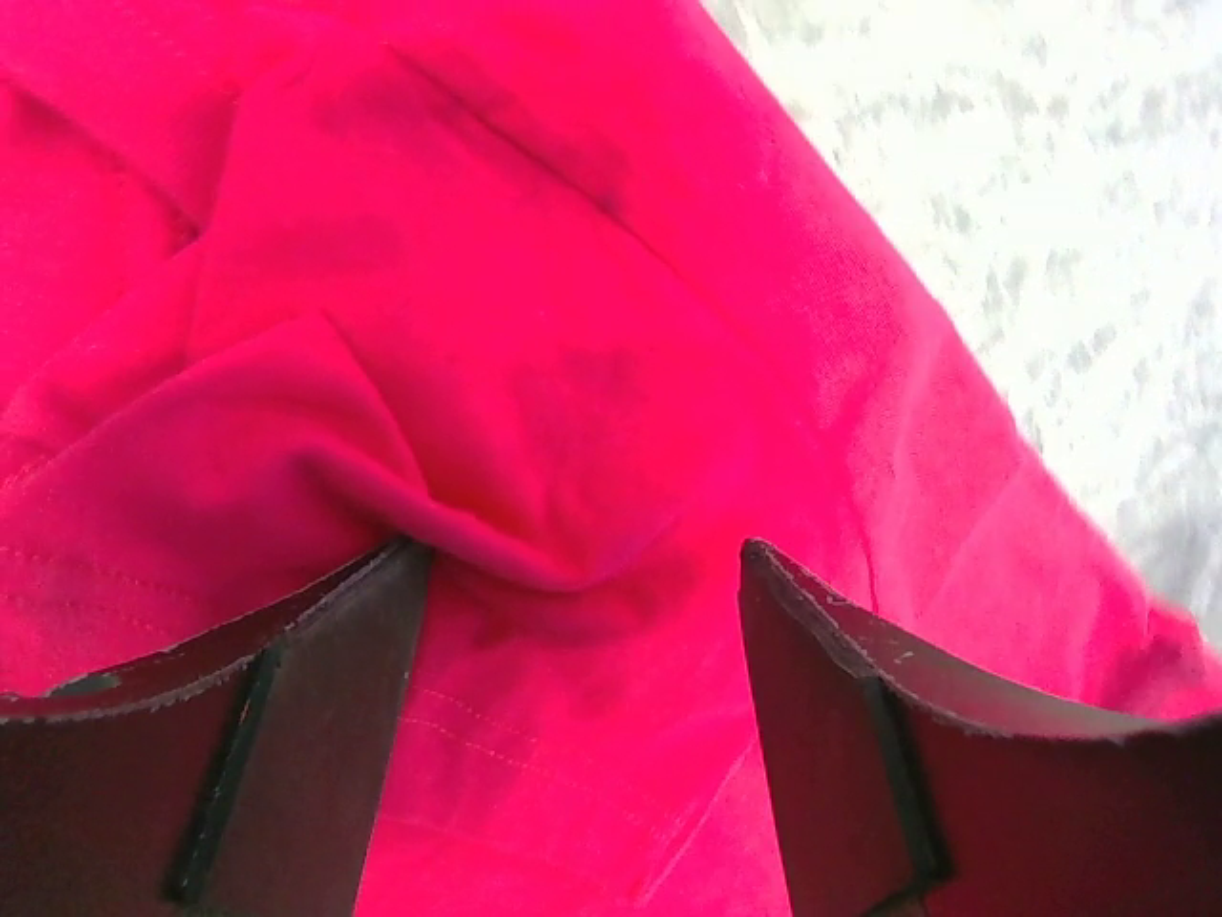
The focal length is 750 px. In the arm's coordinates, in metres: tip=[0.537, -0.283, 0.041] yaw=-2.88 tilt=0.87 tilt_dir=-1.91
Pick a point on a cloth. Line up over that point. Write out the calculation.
Cloth: at (499, 281)
Going straight down, the gripper lands at: (556, 540)
Offset right in the image ≈ -0.009 m
Offset up in the image ≈ 0.053 m
Image right, in the arm's axes = (cos(yaw), sin(yaw)) = (cos(-2.88), sin(-2.88)) = (-0.966, -0.259)
Image up, in the arm's axes = (-sin(yaw), cos(yaw)) = (0.259, -0.966)
Move = offset right * image right + offset up * image up = -0.009 * (-0.966, -0.259) + 0.053 * (0.259, -0.966) = (0.022, -0.049) m
Target = tip + move = (0.537, -0.283) + (0.022, -0.049) = (0.559, -0.332) m
Distance to move = sqrt(0.022^2 + (-0.049)^2) = 0.054 m
Lined up to begin with (within 0.02 m)? 0.054 >= 0.02, so no
